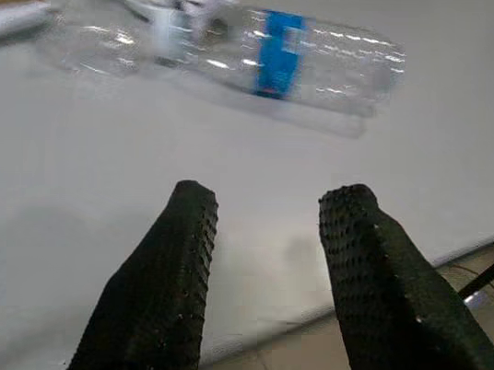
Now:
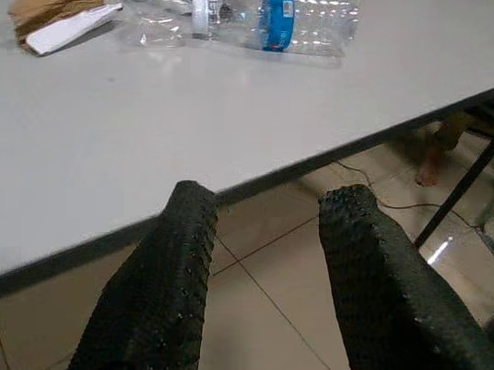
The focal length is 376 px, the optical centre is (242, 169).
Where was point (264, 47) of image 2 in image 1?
[254, 90]
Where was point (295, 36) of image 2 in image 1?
[302, 79]
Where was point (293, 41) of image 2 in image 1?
[299, 87]
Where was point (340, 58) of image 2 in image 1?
[365, 120]
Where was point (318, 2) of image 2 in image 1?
[343, 35]
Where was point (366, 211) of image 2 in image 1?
on the gripper
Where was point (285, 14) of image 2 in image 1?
[285, 47]
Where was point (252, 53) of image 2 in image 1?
[234, 97]
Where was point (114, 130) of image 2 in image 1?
out of view
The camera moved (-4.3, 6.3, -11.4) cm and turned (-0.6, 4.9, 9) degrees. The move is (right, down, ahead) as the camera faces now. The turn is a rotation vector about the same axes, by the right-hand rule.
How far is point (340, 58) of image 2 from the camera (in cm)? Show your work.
In image 1: (365, 120)
Lens distortion: small
With the camera's turn undone = (365, 120) rotated by (0.6, -4.9, -9) degrees = (321, 101)
Shift in y = 101 - 58 = 43 px
Pixels from centre = 101 - 169 = -68 px
Depth = (focal length * move down - pixels from centre * move ahead) / shift = (376 * 6.3 - (-68) * (-11.4)) / 43 = (2368.8 - 775.2) / 43 = 1593.6 / 43 = 37.1 cm
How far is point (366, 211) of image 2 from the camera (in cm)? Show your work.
In image 1: it moves with the camera, so can't triangulate
Estimated depth: about 8.3 cm
